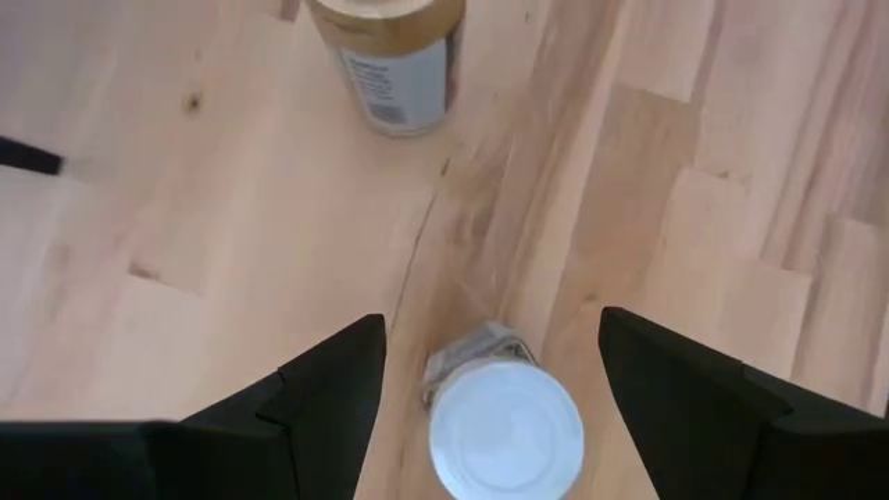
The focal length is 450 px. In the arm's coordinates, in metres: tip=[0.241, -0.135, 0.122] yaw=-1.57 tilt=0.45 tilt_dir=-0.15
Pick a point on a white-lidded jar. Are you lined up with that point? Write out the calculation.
White-lidded jar: at (503, 431)
Spot straight below the gripper: (451, 314)
Error right in the image ≈ 0.007 m
Error up in the image ≈ -0.030 m
Image right, in the arm's axes = (cos(yaw), sin(yaw)) = (cos(-1.57), sin(-1.57)) = (0.001, -1.000)
Image up, in the arm's axes = (-sin(yaw), cos(yaw)) = (1.000, 0.001)
Move = error right × image right + error up × image up = 0.007 × (0.001, -1.000) + (-0.030) × (1.000, 0.001) = (-0.030, -0.007) m
Goal = tip + move = (0.241, -0.135) + (-0.030, -0.007) = (0.211, -0.142) m
Distance to move = √((-0.030)² + (-0.007)²) = 0.031 m
Lined up (within 0.02 m)? 0.031 ≥ 0.02, so no
